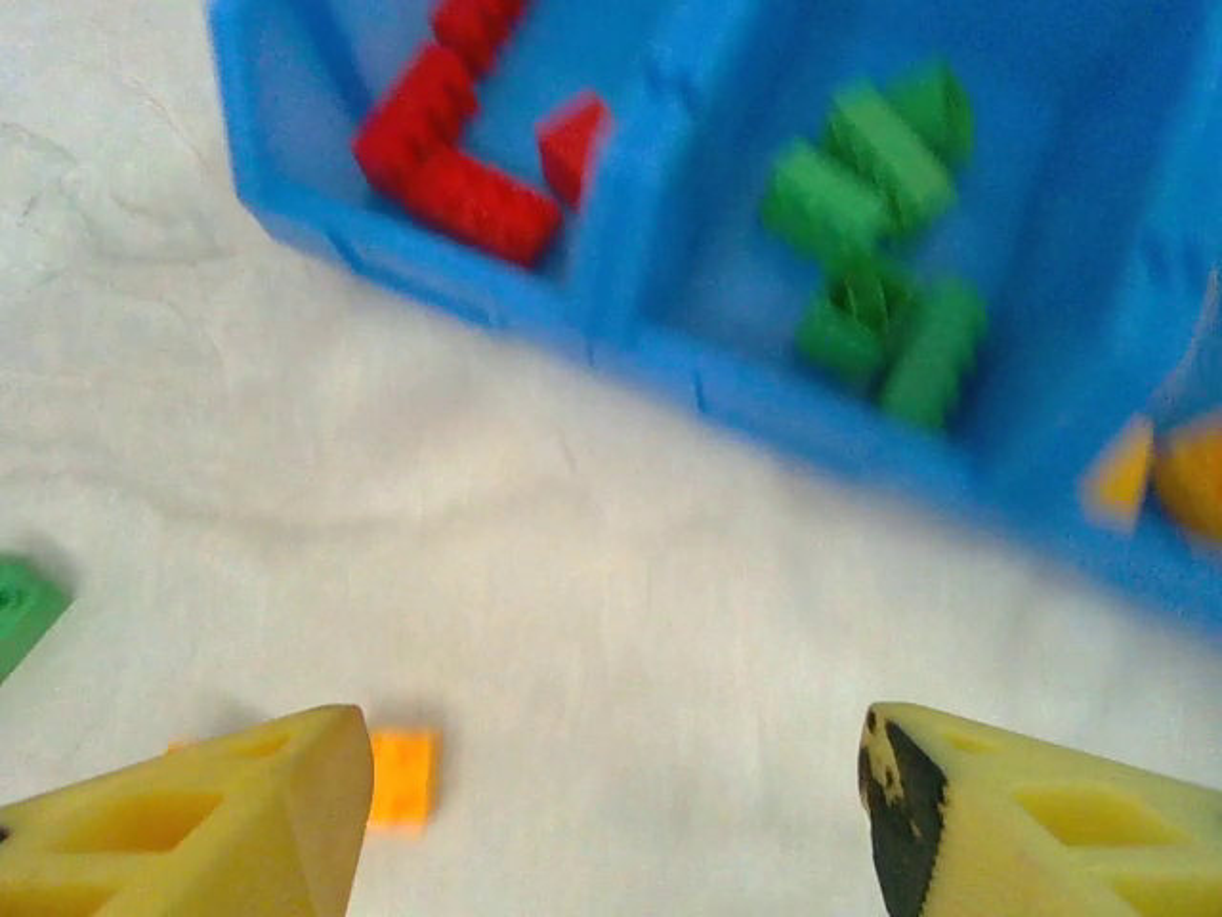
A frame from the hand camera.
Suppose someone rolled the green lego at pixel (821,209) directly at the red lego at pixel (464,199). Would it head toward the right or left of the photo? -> left
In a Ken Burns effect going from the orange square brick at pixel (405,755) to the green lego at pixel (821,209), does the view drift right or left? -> right
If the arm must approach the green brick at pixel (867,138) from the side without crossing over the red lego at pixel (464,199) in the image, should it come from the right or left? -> right
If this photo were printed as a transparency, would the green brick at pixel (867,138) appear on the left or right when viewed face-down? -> left
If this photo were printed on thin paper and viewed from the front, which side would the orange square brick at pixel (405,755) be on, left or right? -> left
